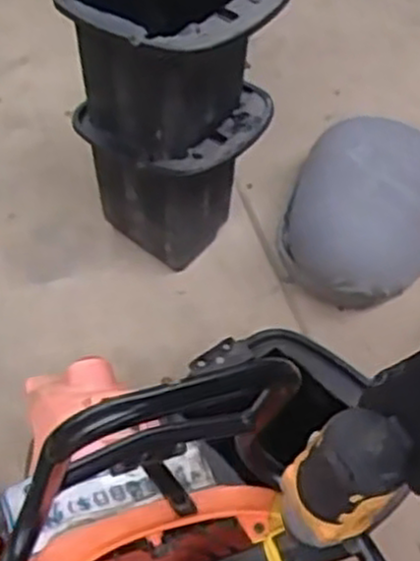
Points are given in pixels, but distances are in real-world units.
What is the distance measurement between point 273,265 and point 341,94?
0.514 m

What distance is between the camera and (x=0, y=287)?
1452mm

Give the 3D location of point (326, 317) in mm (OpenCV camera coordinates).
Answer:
(223, 71, 1442)

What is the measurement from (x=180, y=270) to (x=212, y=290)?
0.254 feet

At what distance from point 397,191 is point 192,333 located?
1.521 feet

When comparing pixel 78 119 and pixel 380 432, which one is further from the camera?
pixel 78 119

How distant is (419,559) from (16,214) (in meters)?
1.036

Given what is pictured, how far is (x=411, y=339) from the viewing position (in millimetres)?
1408

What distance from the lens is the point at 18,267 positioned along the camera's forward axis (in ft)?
5.005

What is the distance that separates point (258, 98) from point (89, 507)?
76.9 centimetres

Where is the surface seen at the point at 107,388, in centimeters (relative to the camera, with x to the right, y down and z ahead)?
(-11.9, 12.7, 92.6)

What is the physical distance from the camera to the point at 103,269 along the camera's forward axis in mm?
1498

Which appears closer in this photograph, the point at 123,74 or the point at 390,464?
the point at 390,464

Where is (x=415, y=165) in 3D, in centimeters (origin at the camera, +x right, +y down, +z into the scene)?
(39.0, -21.7, 140.7)

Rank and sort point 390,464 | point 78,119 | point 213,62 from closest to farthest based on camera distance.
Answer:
point 390,464 → point 213,62 → point 78,119

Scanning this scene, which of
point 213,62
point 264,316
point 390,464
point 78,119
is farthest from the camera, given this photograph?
point 264,316

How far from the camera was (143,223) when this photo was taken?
1.424 meters

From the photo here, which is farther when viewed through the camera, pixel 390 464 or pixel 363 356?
pixel 363 356

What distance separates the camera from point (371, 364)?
1.418 m

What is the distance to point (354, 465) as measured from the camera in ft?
1.509

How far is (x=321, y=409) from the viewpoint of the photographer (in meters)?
1.047

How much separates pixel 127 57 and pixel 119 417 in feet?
2.253

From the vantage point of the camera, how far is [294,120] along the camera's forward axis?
1.706 m
